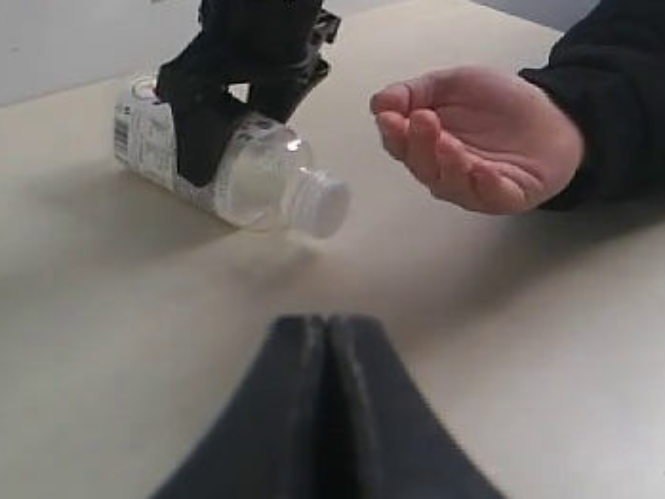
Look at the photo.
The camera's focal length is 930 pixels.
### What depth would a depth sensor at the camera report for the spot at pixel column 286, row 280? I need it in mm. Just the number.
551

### What's the distance to the spot at pixel column 395, row 477 from the camera position? I need it in mm. Just the number.
83

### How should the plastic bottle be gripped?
Gently around the body, without crushing it

### Tell me which of the bottle at column 254, row 170 and the spot at pixel column 100, row 387 is more distant from the lens.
bottle at column 254, row 170

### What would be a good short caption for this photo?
Robot gripper and an open hand

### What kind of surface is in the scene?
A plain, pale tabletop

### what's the real distance the bottle at column 254, row 170 to the spot at pixel column 433, row 252
I need it in mm. Just the number.
123

